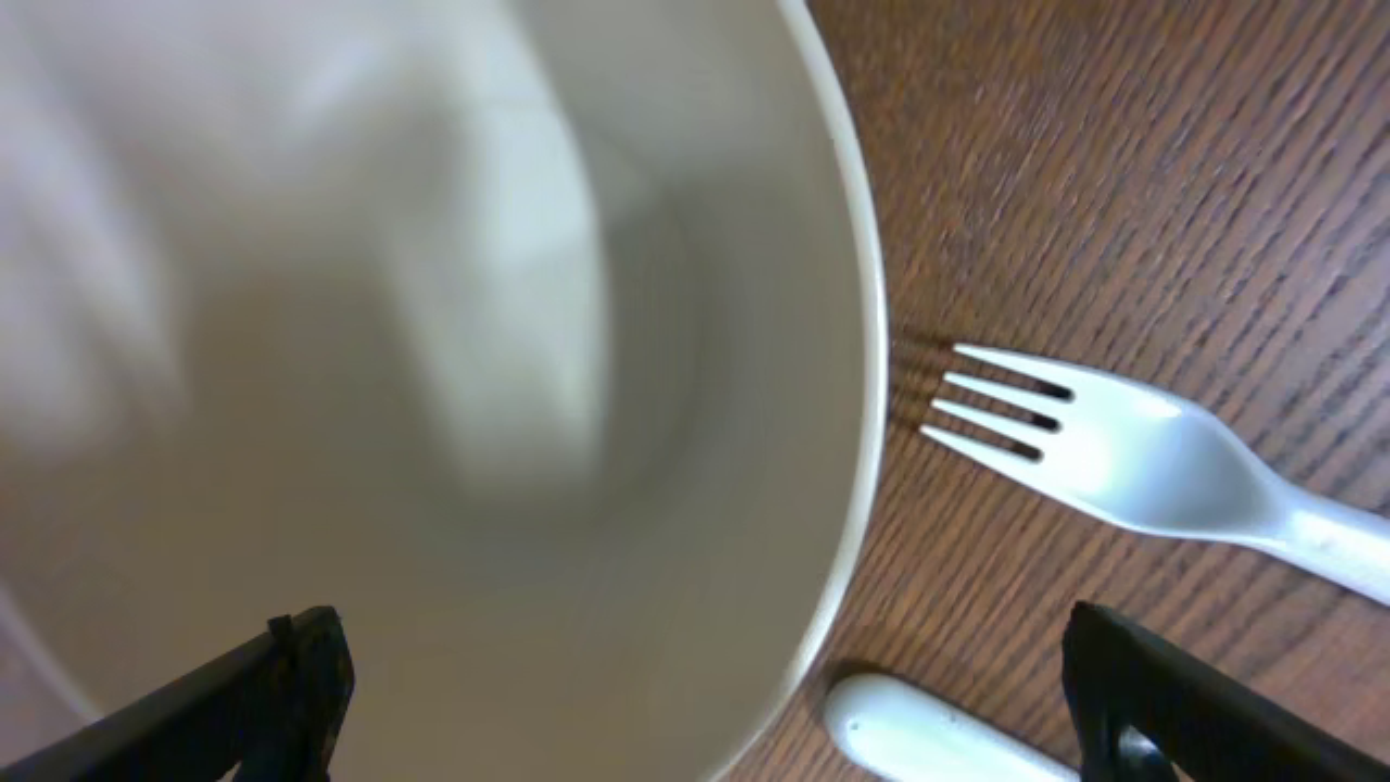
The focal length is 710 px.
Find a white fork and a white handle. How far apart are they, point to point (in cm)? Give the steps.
White fork: pixel (1145, 463), depth ≈ 12.3 cm
White handle: pixel (1330, 539), depth ≈ 11.5 cm
Gap across the image ≈ 2.8 cm
Depth gap = 12.3 - 11.5 = 0.8 cm
Total distance = √(gap across the image² + depth gap²) = √(2.8² + 0.8²) = 2.9 cm
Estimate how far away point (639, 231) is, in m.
0.146
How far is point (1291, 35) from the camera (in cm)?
11.1
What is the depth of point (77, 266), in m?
0.145
